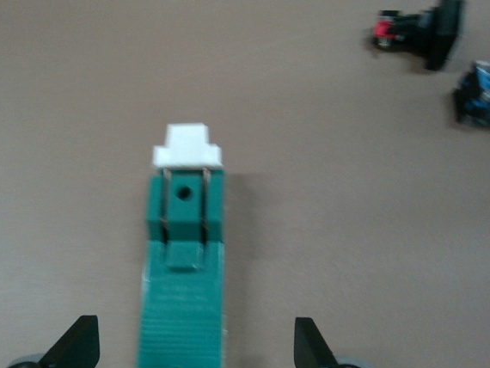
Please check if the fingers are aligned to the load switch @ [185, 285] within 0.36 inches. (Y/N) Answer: N
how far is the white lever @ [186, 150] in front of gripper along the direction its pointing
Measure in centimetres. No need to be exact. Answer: 4 centimetres
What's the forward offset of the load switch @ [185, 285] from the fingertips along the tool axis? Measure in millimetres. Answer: 17 millimetres
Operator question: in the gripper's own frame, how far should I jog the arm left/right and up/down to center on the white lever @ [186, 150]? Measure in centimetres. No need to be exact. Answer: left by 1 centimetre, up by 9 centimetres
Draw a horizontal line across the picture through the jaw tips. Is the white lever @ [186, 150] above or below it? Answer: above
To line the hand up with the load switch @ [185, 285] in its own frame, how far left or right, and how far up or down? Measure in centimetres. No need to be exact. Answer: left by 1 centimetre, up by 2 centimetres
